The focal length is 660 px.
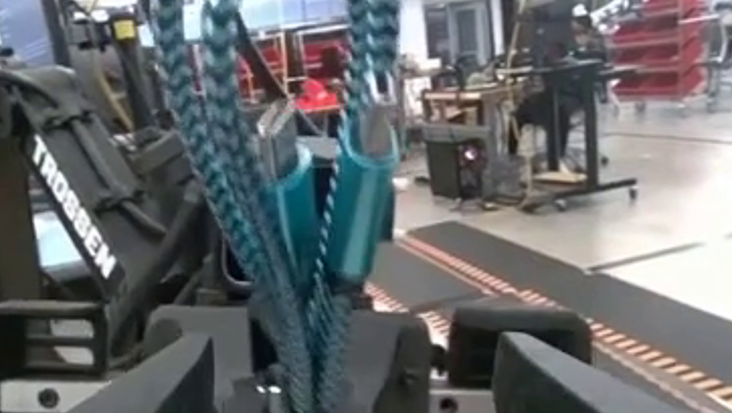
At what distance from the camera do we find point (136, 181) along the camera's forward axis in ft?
1.17

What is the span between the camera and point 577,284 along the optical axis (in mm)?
3358

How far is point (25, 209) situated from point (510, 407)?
1.393 ft

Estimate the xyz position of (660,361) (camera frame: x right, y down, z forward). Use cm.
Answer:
(109.6, 58.6, 254.8)

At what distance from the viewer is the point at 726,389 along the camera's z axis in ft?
7.61

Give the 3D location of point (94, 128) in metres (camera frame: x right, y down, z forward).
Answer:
(-0.161, -0.046, 0.374)

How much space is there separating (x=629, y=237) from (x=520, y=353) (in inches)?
164.16

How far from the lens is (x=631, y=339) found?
275.5 centimetres

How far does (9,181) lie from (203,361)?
39.7cm

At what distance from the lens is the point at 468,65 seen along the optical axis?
5.41 metres

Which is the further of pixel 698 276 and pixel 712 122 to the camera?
pixel 712 122

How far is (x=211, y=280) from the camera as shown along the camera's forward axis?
0.28 metres

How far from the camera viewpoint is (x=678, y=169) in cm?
535.2

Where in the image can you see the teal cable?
(288, 146)

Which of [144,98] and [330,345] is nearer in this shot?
[330,345]

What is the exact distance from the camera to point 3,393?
17.9cm

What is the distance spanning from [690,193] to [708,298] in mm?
1846

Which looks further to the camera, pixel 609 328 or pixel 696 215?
pixel 696 215
